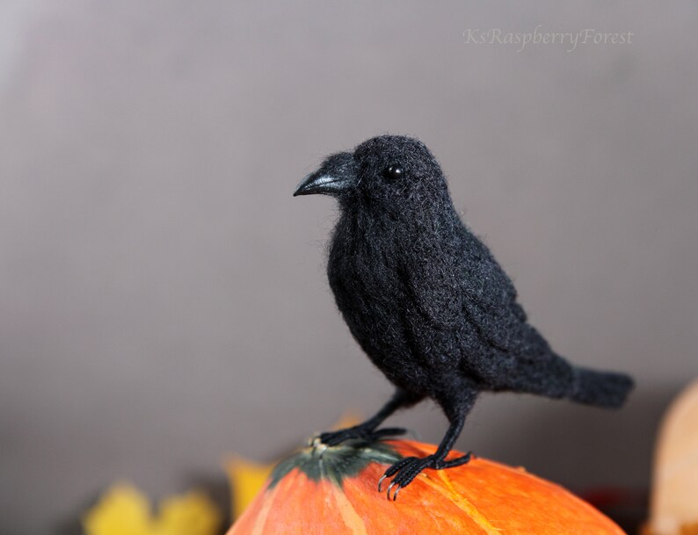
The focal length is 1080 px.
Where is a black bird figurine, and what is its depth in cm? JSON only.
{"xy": [431, 299], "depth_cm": 32.0}
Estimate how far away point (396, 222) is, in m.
0.321
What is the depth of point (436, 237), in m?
0.322
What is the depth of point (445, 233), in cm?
32.4
